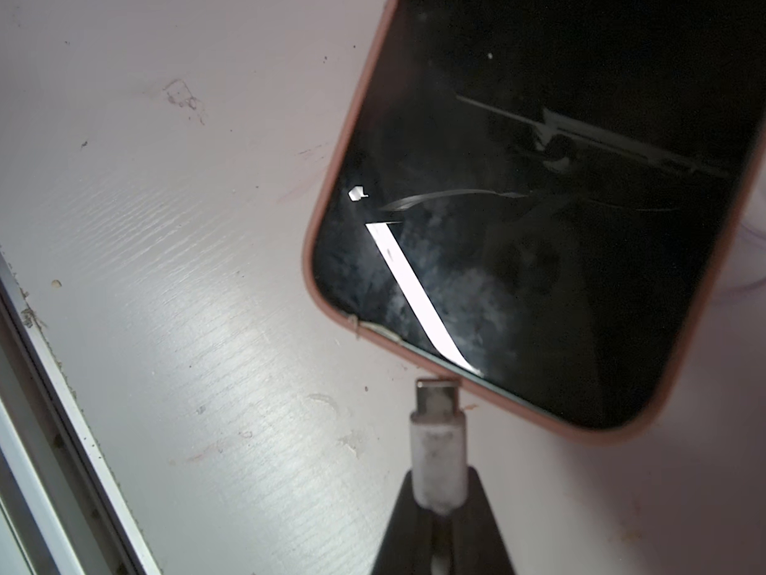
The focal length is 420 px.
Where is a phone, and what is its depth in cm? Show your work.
Position in the image: (589, 47)
Opposite edges: (379, 29), (752, 178)
Apparent span = sqrt((752 - 379)^2 + (178 - 29)^2) = 402 px
Real span: about 7.5 cm
Distance = focal length * real span / apparent span = 420 * 7.5 / 402 = 7.8 cm
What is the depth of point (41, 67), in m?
0.203
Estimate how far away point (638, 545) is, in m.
0.187
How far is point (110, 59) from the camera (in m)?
0.205
